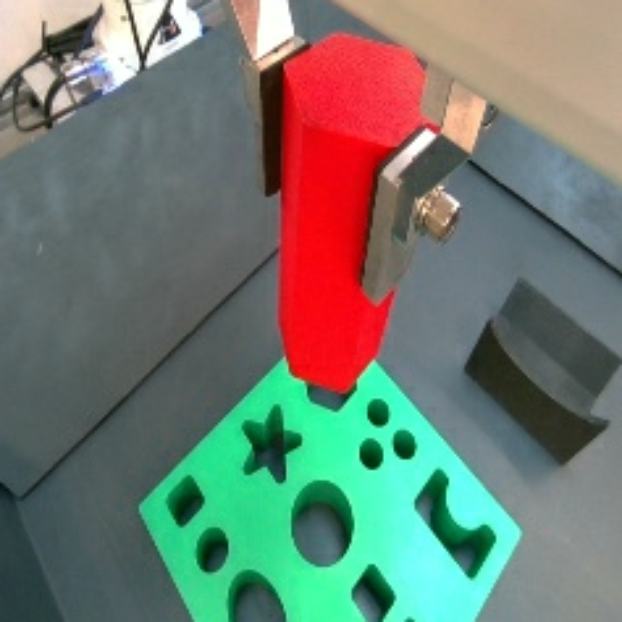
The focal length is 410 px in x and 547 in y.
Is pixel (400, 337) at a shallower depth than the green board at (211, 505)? no
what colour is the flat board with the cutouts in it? bright green
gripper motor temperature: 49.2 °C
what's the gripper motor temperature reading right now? the gripper motor is reading 49.2 °C.
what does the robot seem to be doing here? it seems to be fitting the held piece into a matching hole in the board.
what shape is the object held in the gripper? a hexagonal prism
